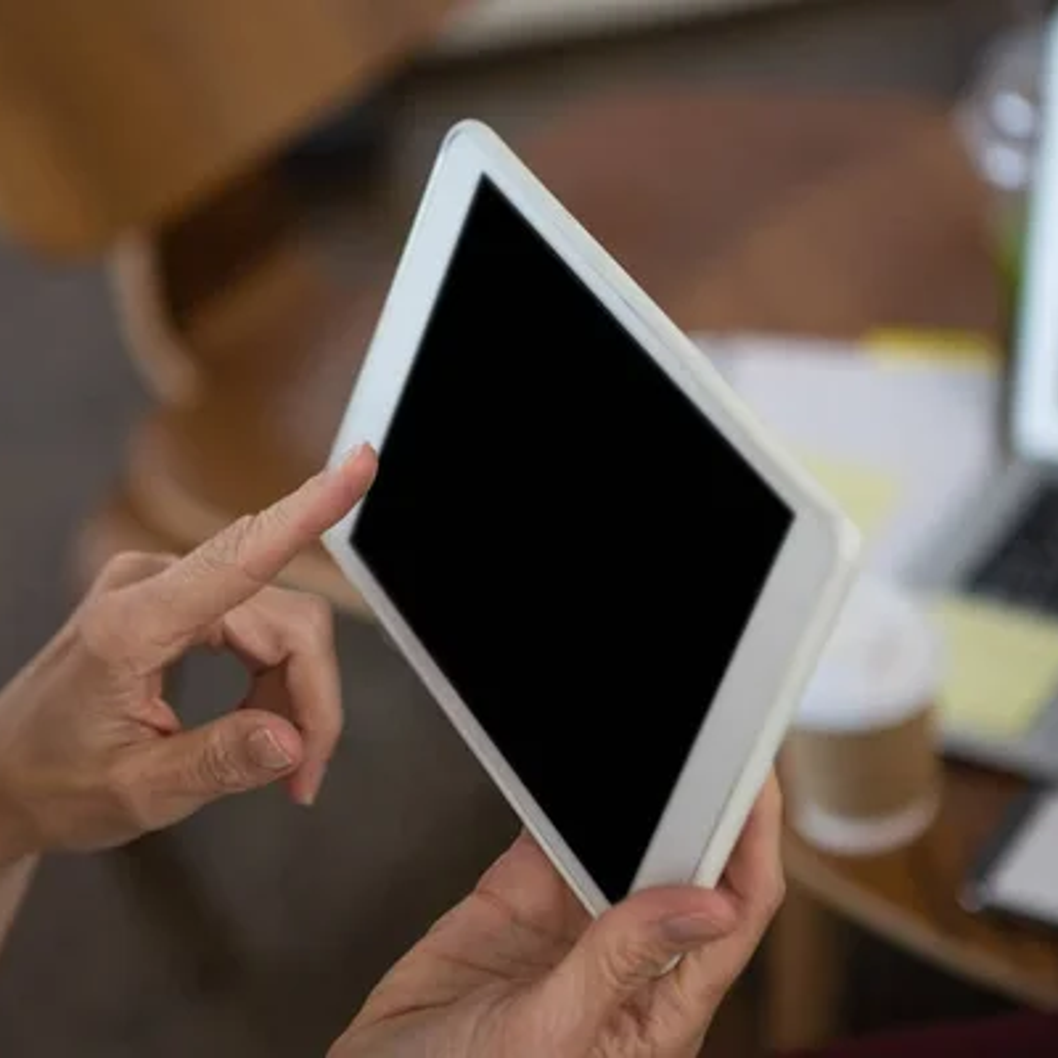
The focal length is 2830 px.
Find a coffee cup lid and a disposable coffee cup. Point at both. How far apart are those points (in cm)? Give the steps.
Coffee cup lid: pixel (874, 662), depth ~ 125.4 cm
Disposable coffee cup: pixel (868, 728), depth ~ 124.2 cm
Offset in the image plane ~ 2.9 cm
Depth offset = 125.4 - 124.2 = 1.2 cm
Distance = sqrt(offset in the image plane**2 + depth offset**2) = sqrt(2.9**2 + 1.2**2) = 3.1 cm
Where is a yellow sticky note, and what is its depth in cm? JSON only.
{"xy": [1001, 665], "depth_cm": 134.2}
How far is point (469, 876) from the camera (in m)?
1.063
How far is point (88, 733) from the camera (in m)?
1.063
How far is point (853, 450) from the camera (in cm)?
149.1
